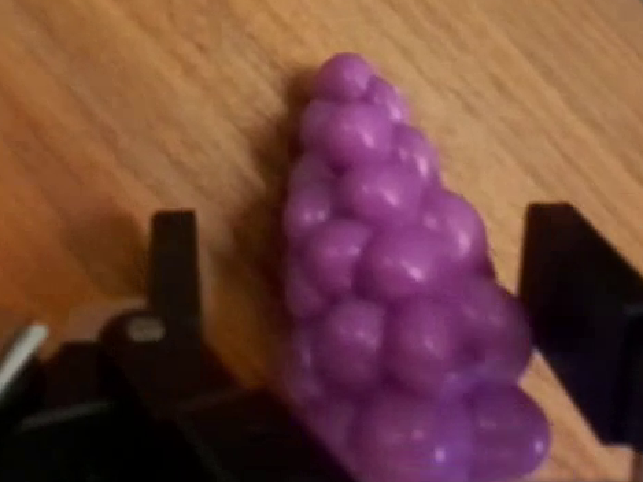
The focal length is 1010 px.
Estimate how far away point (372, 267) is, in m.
0.154
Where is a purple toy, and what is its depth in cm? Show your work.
Location: (410, 325)
Edge pixels: (285, 295), (488, 256)
Span in pixels = sqrt((488 - 285)**2 + (295 - 256)**2) = 207 px
Physical span ~ 3.3 cm
Distance = focal length * physical span / span in pixels = 1010 * 3.3 / 207 = 16.1 cm
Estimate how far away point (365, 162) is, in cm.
16.3
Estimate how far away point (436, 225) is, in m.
0.158
